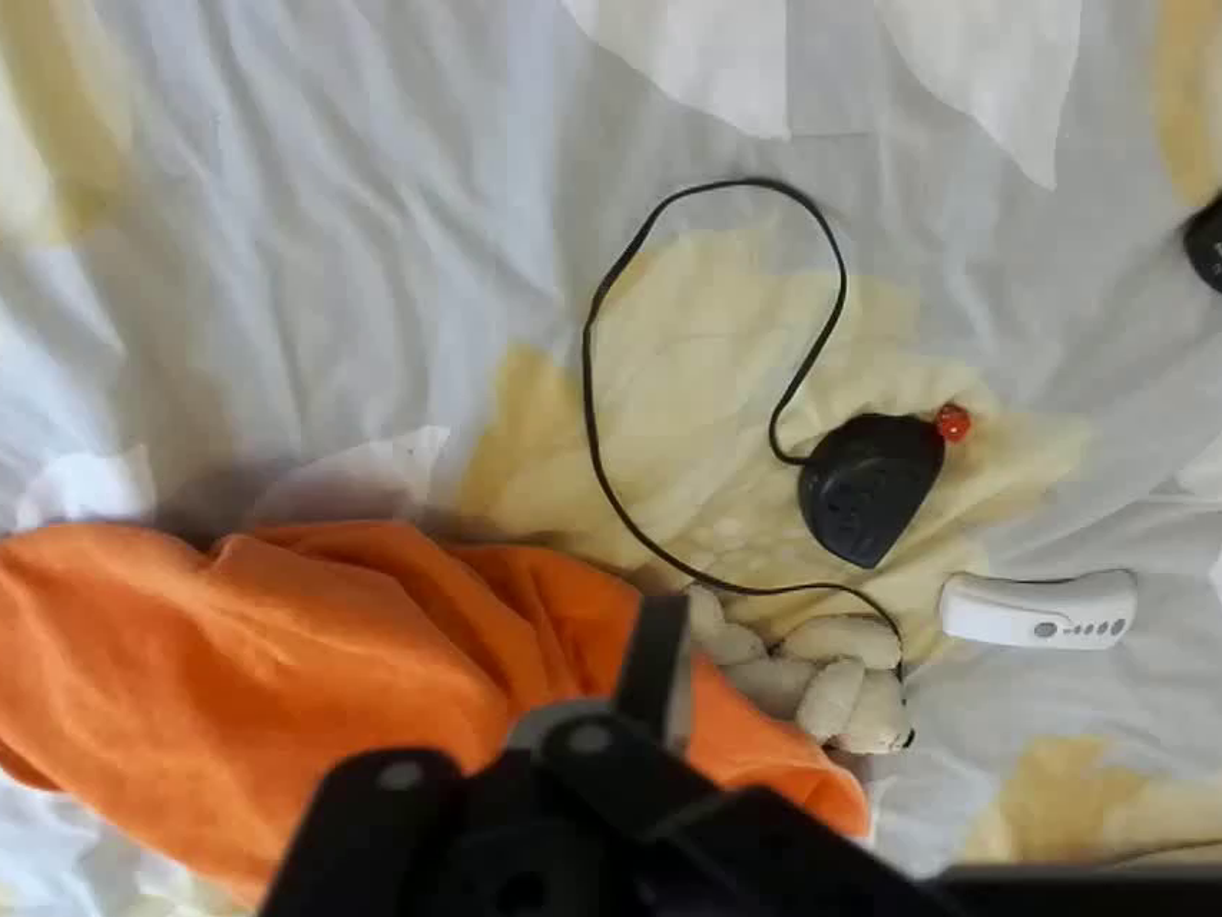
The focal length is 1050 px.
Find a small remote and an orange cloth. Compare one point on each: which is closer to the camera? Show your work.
Small remote: pixel (1012, 609), depth ≈ 70.2 cm
Orange cloth: pixel (315, 645), depth ≈ 58.6 cm
Comparison: 58.6 < 70.2
Closer to the camera: orange cloth
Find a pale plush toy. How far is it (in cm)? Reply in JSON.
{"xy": [833, 675], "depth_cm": 68.9}
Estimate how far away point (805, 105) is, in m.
0.508
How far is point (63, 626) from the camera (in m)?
0.604
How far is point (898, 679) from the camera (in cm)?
76.4
